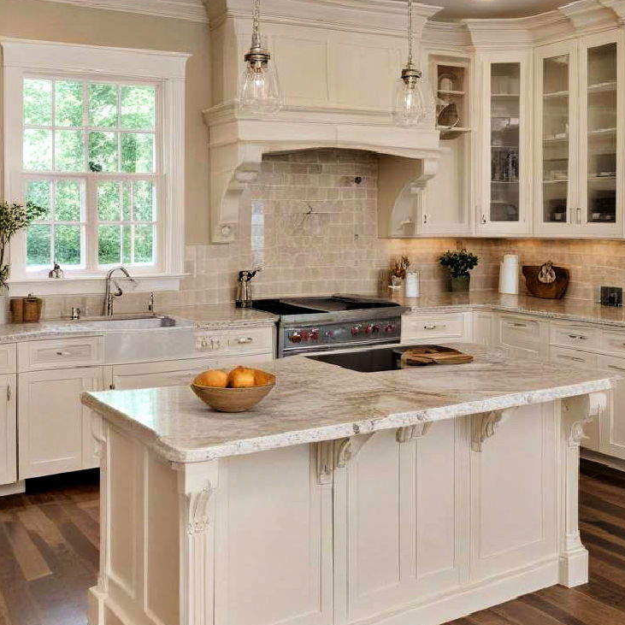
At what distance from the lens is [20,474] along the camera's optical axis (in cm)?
466

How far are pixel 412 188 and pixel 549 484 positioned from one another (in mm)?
2944

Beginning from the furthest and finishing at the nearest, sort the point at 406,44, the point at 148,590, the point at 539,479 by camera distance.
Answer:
the point at 406,44 > the point at 539,479 > the point at 148,590

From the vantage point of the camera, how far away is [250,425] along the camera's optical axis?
2.58 meters

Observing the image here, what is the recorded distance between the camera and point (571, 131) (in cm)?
578

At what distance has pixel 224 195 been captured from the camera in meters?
5.48

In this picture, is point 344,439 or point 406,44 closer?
point 344,439

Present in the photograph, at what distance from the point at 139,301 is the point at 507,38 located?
3190 mm

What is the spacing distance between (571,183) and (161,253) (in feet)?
9.18

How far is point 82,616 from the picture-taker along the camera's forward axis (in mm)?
3279

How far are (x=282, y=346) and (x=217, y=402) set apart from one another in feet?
8.48

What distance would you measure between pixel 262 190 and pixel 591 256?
2.40m

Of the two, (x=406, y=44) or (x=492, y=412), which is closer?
(x=492, y=412)

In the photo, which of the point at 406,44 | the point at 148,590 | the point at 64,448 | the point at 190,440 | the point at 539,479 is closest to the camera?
the point at 190,440

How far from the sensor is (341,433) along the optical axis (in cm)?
259

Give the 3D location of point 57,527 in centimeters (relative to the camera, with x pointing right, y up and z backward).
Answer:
(-124, -105, -421)

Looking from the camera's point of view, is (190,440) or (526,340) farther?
(526,340)

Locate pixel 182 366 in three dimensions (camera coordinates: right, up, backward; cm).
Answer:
(-75, -31, -498)

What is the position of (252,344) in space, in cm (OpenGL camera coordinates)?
(-36, -19, -518)

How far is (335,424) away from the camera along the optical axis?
2.59 metres

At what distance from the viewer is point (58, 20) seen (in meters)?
5.12

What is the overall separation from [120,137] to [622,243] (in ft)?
11.3

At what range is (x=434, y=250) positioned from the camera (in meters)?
6.64
